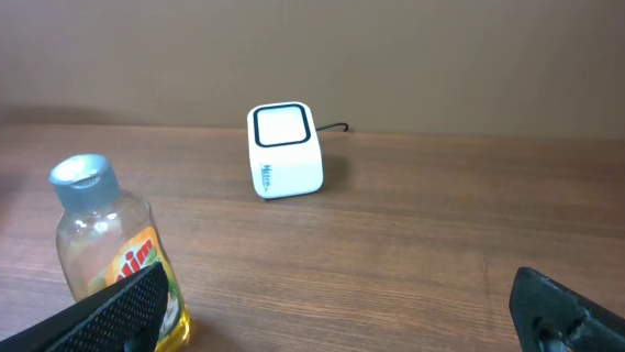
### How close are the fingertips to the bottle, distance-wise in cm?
Roughly 18.3 cm

